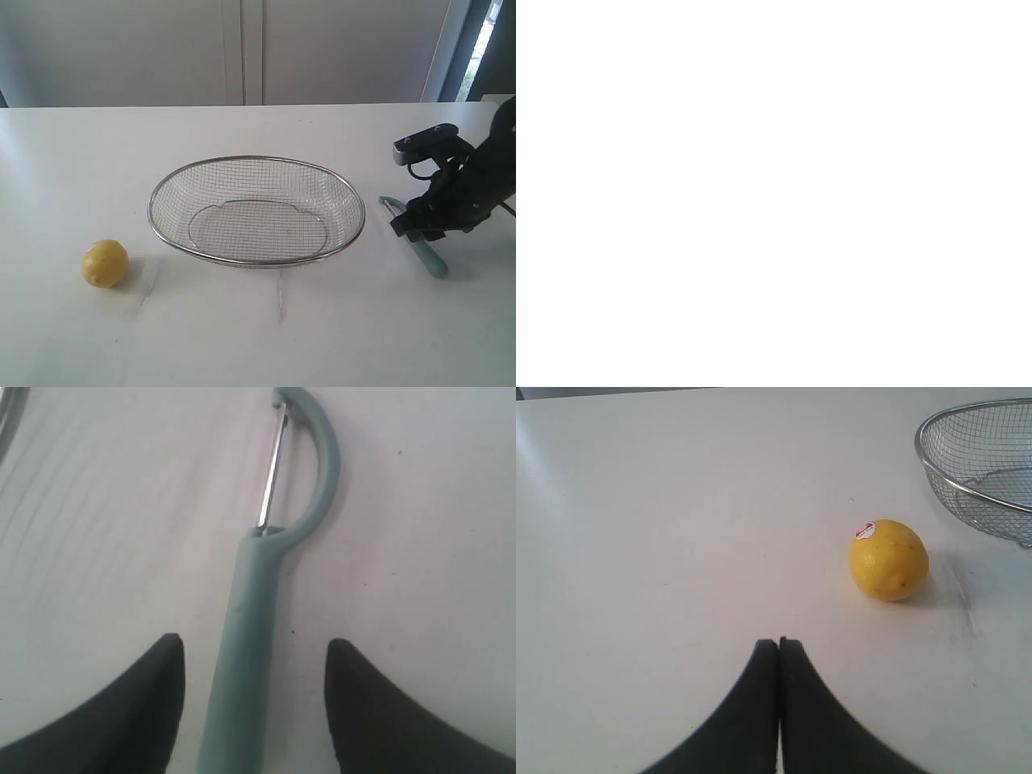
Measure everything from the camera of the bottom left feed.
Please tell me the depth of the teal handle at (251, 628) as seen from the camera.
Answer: 14.8 centimeters
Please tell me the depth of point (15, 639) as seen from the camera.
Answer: 15.9 centimeters
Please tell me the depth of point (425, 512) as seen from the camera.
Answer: 16.7 centimeters
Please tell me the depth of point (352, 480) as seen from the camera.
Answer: 16.5 centimeters
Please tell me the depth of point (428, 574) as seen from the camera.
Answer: 16.7 centimeters
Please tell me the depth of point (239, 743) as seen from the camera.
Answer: 14.4 centimeters
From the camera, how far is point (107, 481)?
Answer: 16.0 centimeters
